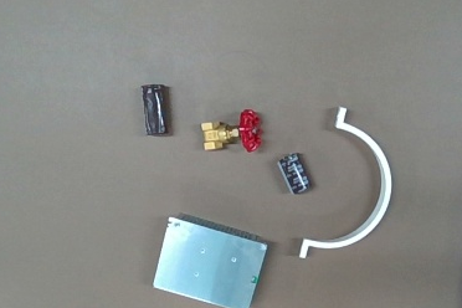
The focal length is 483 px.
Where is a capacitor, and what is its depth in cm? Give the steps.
Position in the image: (292, 172)
Opposite edges: (287, 156), (302, 193)
Size in pixels = sqrt((302 - 287)^2 + (193 - 156)^2) = 40 px
Actual size ≈ 5.0 cm
Distance = focal length * actual size / size in pixels = 483 * 5.0 / 40 = 60.4 cm
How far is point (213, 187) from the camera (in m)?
0.64
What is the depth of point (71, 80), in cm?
62.0
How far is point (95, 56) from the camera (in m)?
0.61
